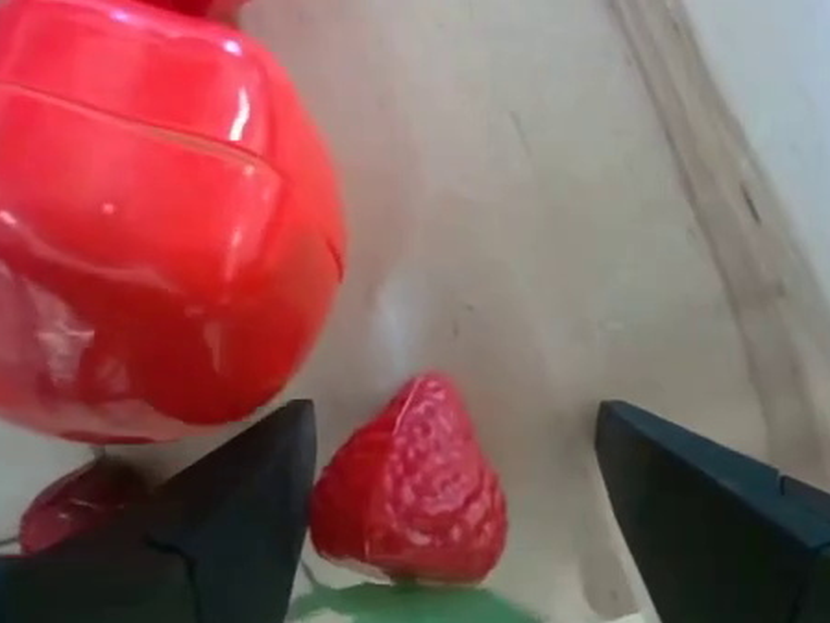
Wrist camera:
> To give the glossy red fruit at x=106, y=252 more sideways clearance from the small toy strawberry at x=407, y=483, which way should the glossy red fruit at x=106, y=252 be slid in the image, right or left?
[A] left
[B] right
A
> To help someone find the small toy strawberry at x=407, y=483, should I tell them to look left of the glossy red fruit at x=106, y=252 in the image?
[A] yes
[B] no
B
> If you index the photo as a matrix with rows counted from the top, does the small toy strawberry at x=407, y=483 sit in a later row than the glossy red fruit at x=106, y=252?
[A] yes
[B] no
A
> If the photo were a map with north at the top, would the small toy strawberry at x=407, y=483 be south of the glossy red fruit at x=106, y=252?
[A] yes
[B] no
A
